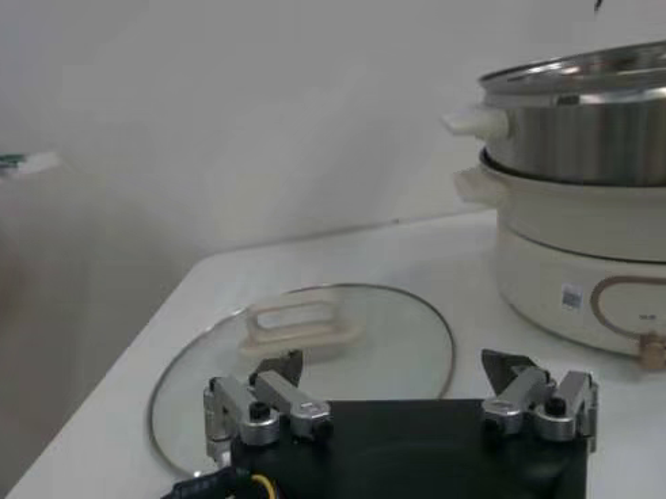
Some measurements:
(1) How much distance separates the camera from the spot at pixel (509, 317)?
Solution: I'd estimate 0.423 meters.
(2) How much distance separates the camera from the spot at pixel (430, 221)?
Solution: I'd estimate 0.700 meters.
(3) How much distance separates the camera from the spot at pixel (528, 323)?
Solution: I'd estimate 0.408 meters.
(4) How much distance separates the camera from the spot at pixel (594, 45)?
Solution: I'd estimate 0.599 meters.
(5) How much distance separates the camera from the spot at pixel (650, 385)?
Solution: I'd estimate 0.309 meters.
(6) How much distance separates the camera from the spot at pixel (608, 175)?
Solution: I'd estimate 0.284 meters.
